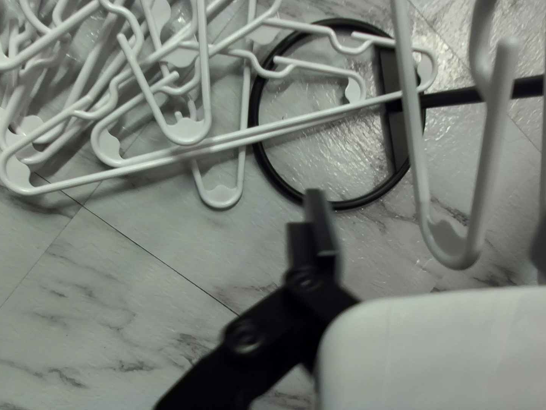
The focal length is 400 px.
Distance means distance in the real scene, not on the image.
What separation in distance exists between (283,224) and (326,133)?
0.292 feet

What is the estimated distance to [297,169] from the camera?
35.7 centimetres

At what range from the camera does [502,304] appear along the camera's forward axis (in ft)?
0.246

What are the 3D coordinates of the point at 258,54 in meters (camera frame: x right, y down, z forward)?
(-0.012, -0.123, 0.331)

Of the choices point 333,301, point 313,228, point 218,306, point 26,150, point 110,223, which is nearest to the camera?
point 333,301

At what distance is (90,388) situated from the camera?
35.4 cm

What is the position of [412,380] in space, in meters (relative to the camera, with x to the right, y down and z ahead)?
(0.022, 0.028, 0.063)

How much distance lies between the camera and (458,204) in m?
0.400

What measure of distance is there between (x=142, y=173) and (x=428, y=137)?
0.260m

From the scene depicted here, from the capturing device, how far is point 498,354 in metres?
0.065

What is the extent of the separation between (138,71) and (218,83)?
67mm

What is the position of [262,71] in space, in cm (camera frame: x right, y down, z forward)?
(-0.8, -10.7, 32.5)

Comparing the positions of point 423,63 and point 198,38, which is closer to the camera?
point 198,38

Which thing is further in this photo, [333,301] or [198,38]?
[198,38]

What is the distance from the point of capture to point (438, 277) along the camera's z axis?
411mm

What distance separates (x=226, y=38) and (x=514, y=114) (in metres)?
0.286

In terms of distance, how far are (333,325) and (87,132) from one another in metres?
0.294

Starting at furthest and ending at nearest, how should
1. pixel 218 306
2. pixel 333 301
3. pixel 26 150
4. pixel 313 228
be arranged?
1. pixel 218 306
2. pixel 26 150
3. pixel 313 228
4. pixel 333 301

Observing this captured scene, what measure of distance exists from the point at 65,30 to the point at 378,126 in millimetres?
260

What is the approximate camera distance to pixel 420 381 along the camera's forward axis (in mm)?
63

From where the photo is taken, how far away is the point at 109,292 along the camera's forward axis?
34.1 cm

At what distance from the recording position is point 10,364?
0.335 metres

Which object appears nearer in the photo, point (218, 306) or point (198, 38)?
point (198, 38)
